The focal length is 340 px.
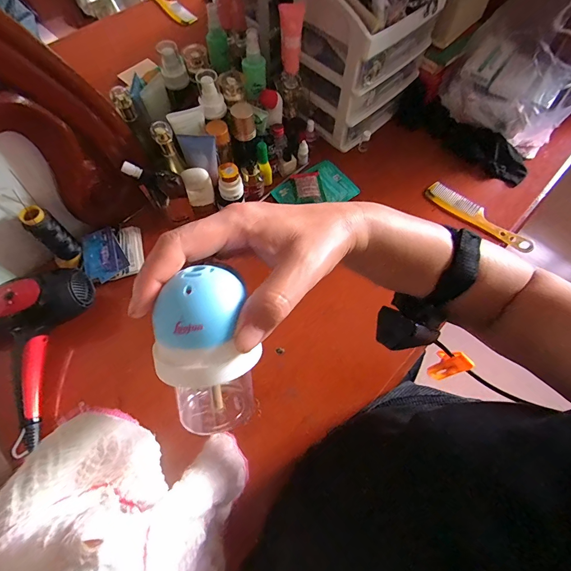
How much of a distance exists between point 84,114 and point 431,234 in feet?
1.51

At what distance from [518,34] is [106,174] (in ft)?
2.65

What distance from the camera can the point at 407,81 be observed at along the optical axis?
28.21 inches

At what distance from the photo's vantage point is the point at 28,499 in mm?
179

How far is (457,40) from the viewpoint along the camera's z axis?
656 mm

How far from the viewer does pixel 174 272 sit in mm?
180

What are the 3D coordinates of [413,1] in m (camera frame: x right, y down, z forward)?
(0.208, -0.461, 0.529)

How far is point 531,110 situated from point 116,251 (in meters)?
0.82

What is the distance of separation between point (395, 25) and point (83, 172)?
544mm

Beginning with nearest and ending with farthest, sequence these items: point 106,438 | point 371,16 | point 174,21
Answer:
1. point 106,438
2. point 371,16
3. point 174,21

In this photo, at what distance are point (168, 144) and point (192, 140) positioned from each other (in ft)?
0.13

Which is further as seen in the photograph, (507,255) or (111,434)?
(507,255)

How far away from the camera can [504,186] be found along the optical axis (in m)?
0.72

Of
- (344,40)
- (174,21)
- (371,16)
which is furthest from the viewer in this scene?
(174,21)

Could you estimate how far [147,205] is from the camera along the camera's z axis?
597mm

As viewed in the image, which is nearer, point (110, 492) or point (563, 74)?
point (110, 492)

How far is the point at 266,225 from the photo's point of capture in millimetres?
193

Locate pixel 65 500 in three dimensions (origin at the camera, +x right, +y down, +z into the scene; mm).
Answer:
(-119, 116, 196)

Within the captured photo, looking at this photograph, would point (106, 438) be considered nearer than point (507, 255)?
Yes

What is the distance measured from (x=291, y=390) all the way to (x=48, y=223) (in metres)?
0.44

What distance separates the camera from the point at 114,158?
0.53 m

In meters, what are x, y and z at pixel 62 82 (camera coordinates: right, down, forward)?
(-0.269, -0.246, 0.404)

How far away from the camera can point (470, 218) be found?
0.65 metres
